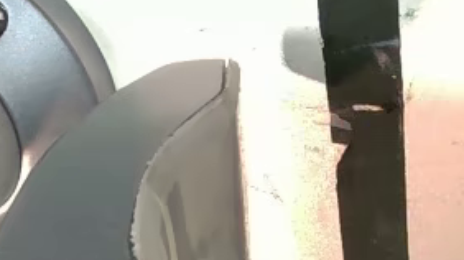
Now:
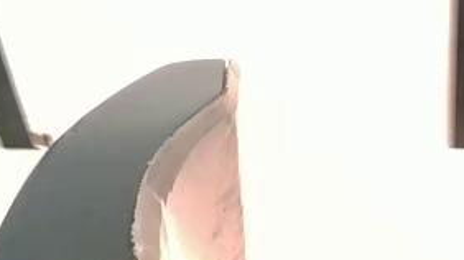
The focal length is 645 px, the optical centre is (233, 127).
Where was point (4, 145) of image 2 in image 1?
out of view
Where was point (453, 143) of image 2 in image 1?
out of view
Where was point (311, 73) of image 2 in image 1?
out of view
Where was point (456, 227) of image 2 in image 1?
out of view
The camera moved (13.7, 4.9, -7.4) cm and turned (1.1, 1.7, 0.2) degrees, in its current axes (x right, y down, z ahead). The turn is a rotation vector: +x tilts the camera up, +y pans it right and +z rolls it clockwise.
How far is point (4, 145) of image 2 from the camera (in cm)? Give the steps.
Match in image 1: out of view, so can't triangulate
Depth ~ 28.5 cm
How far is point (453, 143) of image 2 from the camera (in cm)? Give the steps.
Match in image 1: out of view, so can't triangulate
Depth ~ 22.9 cm
